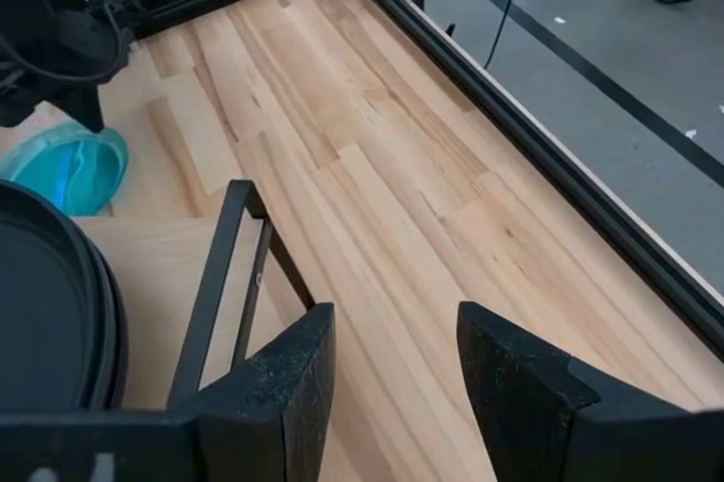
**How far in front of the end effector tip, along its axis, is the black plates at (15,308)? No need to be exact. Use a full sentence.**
In the gripper's forward direction, the gap from the tips to the black plates at (15,308) measures 9 cm.

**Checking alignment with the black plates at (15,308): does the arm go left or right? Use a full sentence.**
With respect to the fingers, the black plates at (15,308) are located on the left.

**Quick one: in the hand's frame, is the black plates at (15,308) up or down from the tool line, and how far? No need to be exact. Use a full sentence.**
The TCP, moving up or down in the gripper's own frame to center on the black plates at (15,308), needs to go 5 cm down.

